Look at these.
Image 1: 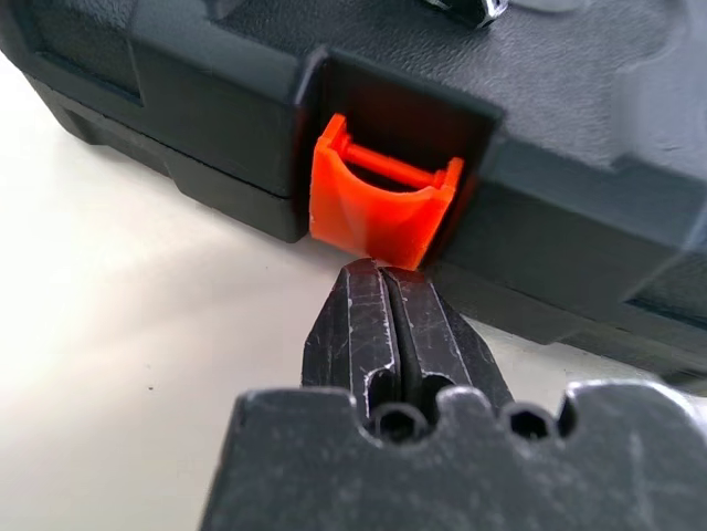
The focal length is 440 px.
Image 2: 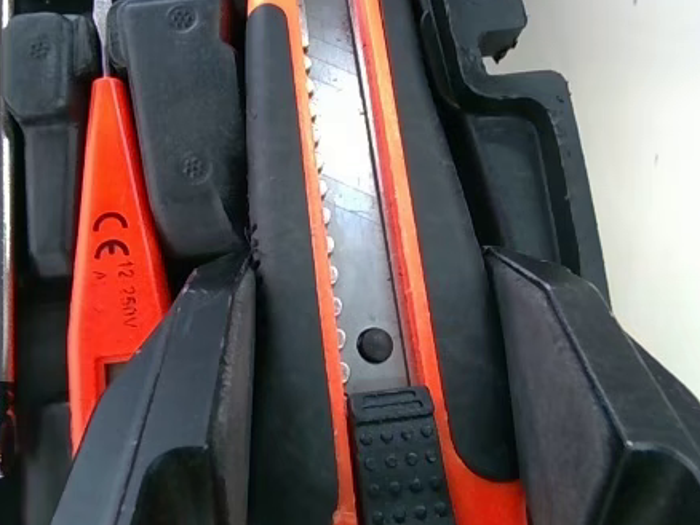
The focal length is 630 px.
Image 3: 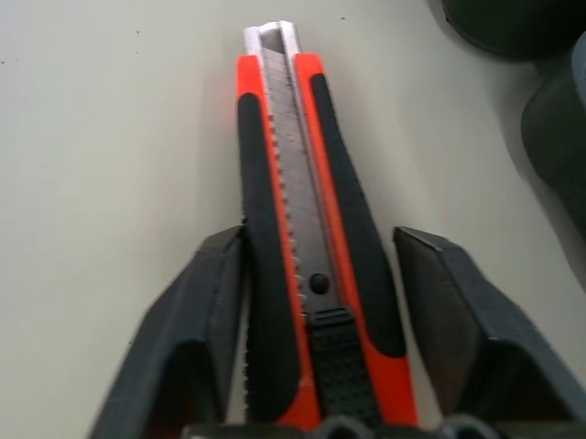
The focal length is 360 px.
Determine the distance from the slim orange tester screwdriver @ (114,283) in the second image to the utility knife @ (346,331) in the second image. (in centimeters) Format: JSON {"estimate_cm": 3.7}
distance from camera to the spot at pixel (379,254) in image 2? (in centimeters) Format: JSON {"estimate_cm": 9.2}
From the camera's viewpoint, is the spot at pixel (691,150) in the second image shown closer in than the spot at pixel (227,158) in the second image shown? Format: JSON {"estimate": false}
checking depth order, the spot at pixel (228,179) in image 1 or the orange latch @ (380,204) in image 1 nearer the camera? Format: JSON {"estimate": "orange latch @ (380,204) in image 1"}
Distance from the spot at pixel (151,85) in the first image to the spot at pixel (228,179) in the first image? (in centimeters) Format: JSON {"estimate_cm": 2.7}
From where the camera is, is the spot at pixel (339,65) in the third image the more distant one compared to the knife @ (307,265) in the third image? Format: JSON {"estimate": true}
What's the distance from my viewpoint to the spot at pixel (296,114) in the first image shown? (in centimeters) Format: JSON {"estimate_cm": 7.9}
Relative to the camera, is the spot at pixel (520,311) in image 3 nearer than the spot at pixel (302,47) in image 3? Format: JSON {"estimate": true}
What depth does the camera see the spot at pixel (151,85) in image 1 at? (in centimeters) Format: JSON {"estimate_cm": 8.7}
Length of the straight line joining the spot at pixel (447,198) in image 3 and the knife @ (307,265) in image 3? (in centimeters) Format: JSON {"estimate_cm": 4.9}
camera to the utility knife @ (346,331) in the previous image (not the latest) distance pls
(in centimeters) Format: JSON {"estimate_cm": 8.9}
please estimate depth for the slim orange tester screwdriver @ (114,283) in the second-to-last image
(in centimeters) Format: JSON {"estimate_cm": 9.5}
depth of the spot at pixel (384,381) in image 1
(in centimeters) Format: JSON {"estimate_cm": 6.0}
